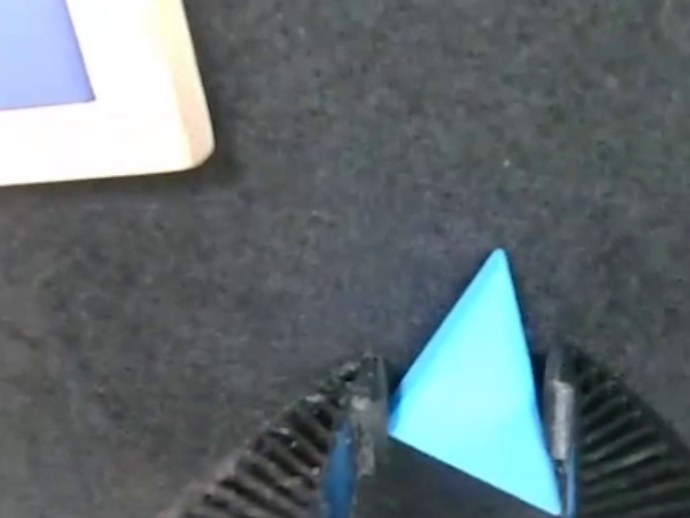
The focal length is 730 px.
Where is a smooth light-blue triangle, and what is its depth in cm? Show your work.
Position in the image: (475, 382)
Edges: (391, 412), (534, 381)
Span in the image = sqrt((534 - 391)**2 + (412 - 381)**2) = 146 px
Physical span ~ 2.4 cm
Depth = focal length * physical span / span in the image = 730 * 2.4 / 146 = 12.0 cm
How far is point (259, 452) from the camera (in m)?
0.104
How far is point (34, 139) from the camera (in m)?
0.104
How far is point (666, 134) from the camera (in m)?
0.101
